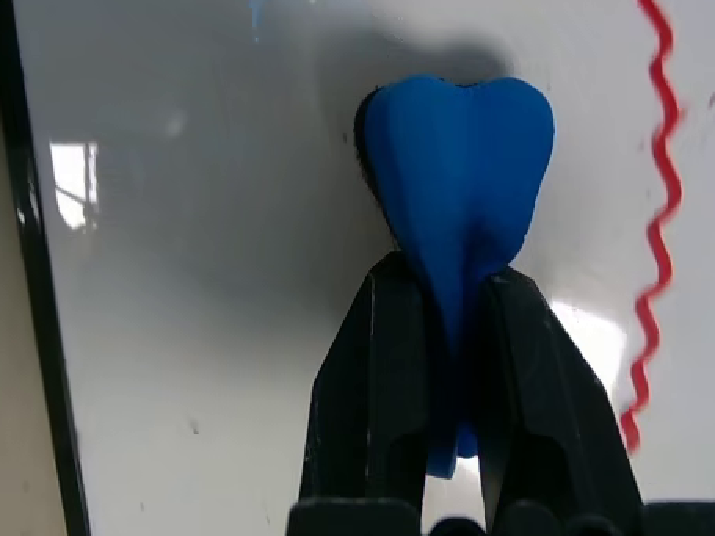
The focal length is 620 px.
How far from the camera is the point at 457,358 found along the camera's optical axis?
0.11 m

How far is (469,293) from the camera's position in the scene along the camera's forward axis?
111 millimetres

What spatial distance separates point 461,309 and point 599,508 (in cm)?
4.6

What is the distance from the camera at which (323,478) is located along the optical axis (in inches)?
2.93

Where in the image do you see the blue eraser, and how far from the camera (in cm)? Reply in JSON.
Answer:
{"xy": [460, 171], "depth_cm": 10.8}

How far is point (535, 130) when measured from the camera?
0.373 ft

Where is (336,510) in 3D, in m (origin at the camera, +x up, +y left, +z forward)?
(-0.024, 0.002, 0.063)

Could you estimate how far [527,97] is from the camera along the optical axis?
11.3 cm

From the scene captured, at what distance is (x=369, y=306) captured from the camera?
4.01 inches

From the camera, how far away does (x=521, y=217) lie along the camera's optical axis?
0.376ft

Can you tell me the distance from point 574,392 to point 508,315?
0.69 inches

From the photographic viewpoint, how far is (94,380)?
5.68 inches

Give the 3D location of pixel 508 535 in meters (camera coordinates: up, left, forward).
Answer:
(-0.027, -0.015, 0.062)
